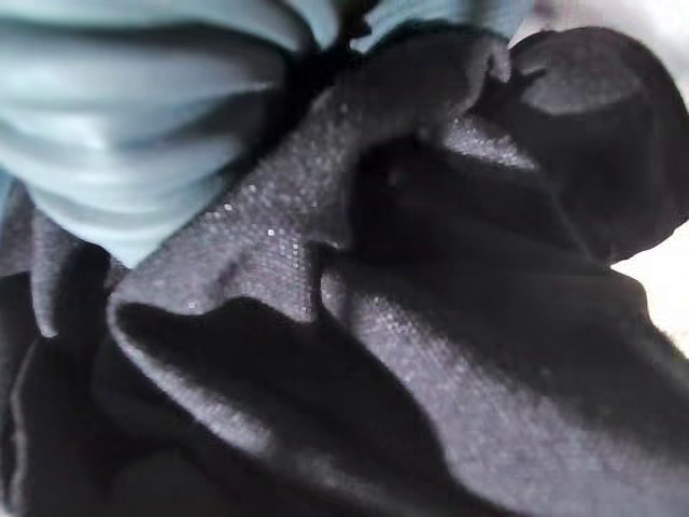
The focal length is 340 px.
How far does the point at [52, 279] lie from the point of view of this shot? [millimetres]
Estimated at 71 mm.

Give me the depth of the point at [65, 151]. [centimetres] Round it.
Roughly 5 cm from the viewpoint.

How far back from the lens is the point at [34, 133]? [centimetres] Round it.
5 cm from the camera.

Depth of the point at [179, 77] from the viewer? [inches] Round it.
Somewhere near 2 in.

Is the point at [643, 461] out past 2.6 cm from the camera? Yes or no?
yes

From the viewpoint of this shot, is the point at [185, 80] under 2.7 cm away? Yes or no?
no

